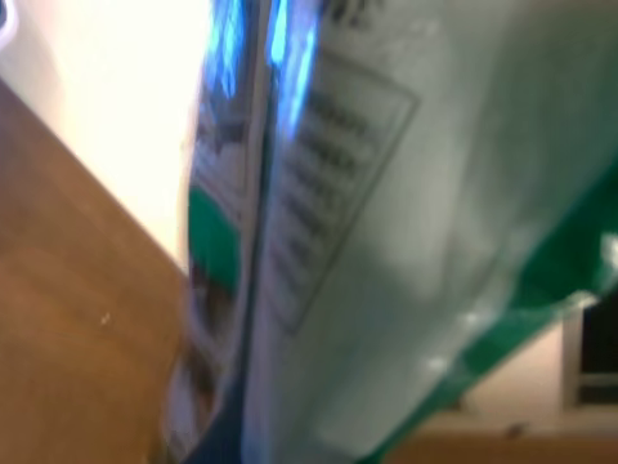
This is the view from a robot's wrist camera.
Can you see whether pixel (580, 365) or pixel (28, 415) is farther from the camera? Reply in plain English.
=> Probably pixel (580, 365).
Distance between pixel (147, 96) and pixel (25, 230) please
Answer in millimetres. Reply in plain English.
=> Around 141 millimetres.
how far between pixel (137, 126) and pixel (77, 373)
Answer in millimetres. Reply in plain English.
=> Around 207 millimetres, point to point.
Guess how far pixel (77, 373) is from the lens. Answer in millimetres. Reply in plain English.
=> Close to 326 millimetres.
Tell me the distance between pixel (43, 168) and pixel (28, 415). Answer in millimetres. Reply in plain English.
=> 192 millimetres
